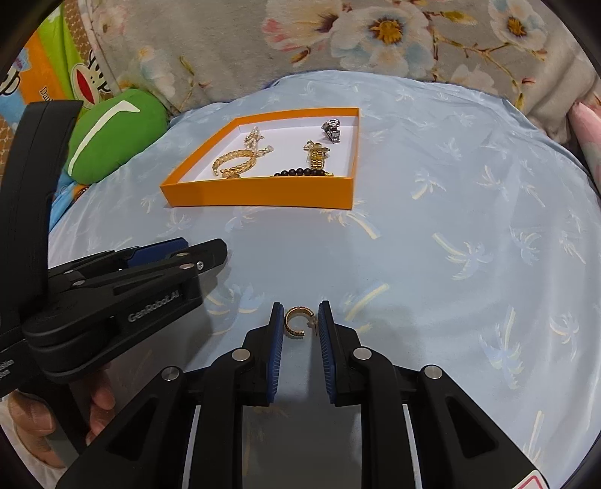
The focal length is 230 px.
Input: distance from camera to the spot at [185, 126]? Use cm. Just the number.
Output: 40.8
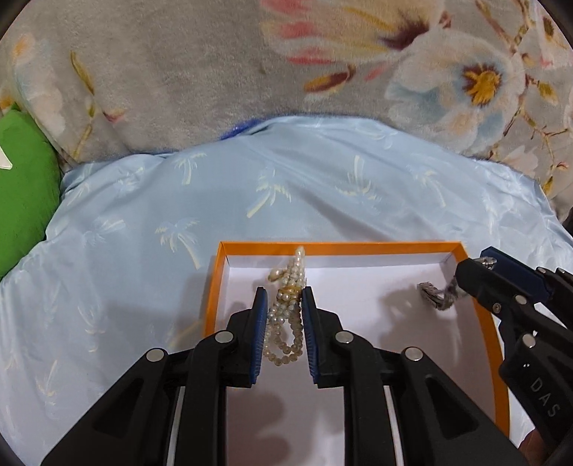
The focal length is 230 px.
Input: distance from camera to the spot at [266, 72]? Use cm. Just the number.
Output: 19.3
